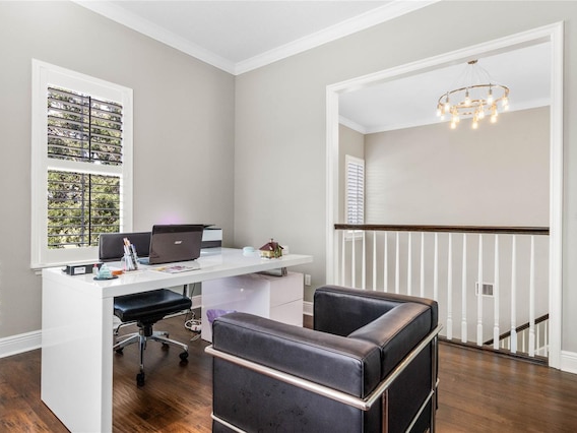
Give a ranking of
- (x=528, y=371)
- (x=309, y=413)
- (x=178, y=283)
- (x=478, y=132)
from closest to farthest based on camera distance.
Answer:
(x=309, y=413)
(x=178, y=283)
(x=528, y=371)
(x=478, y=132)

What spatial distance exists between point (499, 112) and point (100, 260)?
5.46 meters

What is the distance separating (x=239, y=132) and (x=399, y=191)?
3.11m

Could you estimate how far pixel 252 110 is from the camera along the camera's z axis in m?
4.33

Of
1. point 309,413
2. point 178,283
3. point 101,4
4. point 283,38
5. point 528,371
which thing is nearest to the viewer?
point 309,413

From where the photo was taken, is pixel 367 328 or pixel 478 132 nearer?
pixel 367 328

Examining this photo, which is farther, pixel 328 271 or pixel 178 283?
pixel 328 271

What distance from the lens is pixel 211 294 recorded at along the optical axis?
2949mm

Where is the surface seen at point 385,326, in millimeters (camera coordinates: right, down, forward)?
(350, 398, 1234)

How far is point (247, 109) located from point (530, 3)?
2.98 meters

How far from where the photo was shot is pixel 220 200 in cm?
434

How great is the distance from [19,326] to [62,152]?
1.45 meters

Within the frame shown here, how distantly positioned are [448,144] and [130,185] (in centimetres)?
473

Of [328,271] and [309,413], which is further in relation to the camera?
[328,271]

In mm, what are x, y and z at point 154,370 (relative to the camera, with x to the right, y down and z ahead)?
(-943, 1084, 2395)

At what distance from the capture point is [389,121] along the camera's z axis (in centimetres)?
592

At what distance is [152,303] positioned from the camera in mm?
2432

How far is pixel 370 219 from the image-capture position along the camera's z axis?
642cm

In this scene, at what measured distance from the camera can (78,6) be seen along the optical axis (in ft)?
9.77

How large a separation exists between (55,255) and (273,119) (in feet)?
8.68

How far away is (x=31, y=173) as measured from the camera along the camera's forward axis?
2.72 metres

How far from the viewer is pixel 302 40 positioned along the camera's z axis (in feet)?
12.4

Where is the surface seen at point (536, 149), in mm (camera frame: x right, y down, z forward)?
(3434, -922, 4733)
